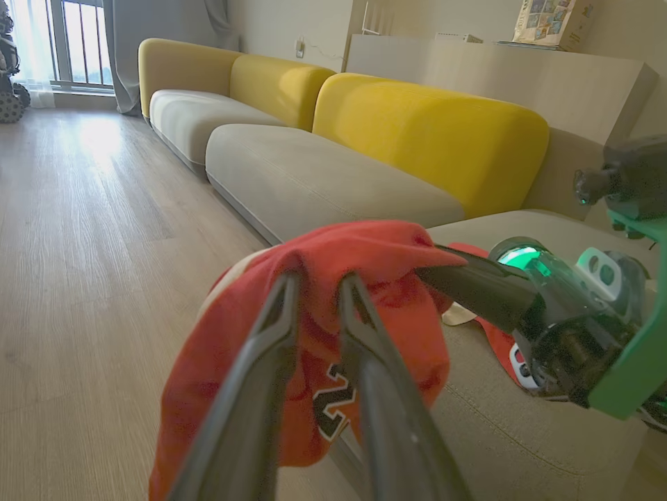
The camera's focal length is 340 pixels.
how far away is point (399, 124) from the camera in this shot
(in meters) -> ~1.40 meters
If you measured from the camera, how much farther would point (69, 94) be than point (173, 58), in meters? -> ~0.37 meters
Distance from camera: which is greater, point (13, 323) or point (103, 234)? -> point (103, 234)
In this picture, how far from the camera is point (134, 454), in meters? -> ~0.60 meters
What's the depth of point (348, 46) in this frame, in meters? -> ~2.04 meters
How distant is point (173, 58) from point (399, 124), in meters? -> ~2.00 meters
